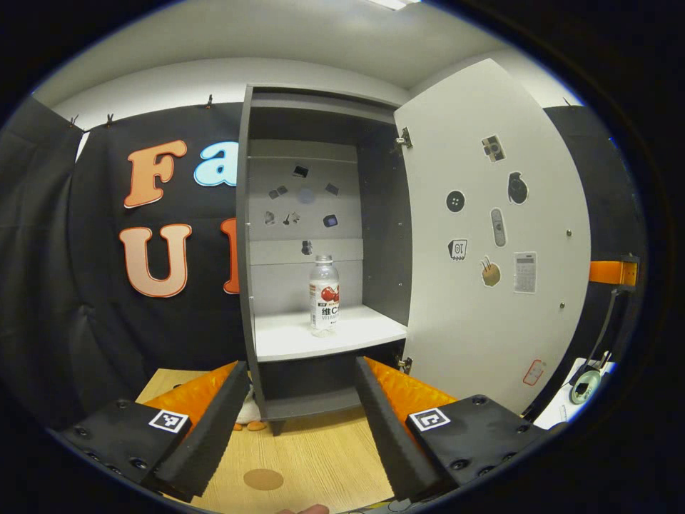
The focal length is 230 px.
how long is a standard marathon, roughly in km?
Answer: about 42.2 km
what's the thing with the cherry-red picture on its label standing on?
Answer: white shelf inside the cabinet
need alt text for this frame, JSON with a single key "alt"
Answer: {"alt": "Fisheye wrist view of a two-jaw gripper facing an open grey cabinet, with black fabric and large colourful letters behind"}
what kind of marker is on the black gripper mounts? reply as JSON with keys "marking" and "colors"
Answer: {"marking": "square fiducial-style tag", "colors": ["black", "white"]}
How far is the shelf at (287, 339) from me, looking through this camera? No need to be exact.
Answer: 50 cm.
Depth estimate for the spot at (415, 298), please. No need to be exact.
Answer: 51 cm.
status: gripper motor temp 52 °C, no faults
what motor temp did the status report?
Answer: 52 °C
